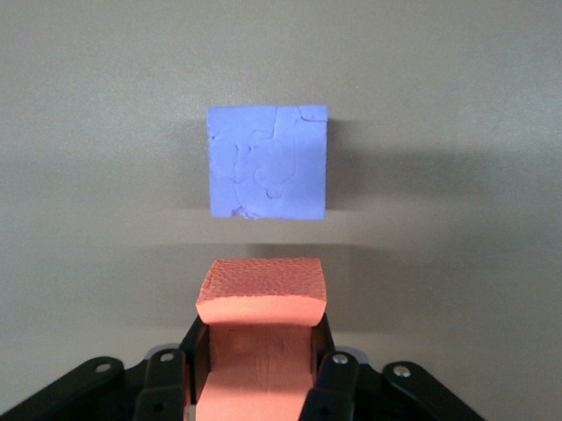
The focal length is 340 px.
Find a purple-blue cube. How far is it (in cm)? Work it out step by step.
Location: (266, 148)
Edge pixels: (210, 162), (325, 162)
Span in pixels = 325 - 210 = 115 px
Actual span ~ 6.0 cm
Distance = focal length * actual span / span in pixels = 340 * 6.0 / 115 = 17.7 cm
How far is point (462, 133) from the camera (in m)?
0.221
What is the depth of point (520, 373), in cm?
25.3
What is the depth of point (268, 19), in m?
0.216
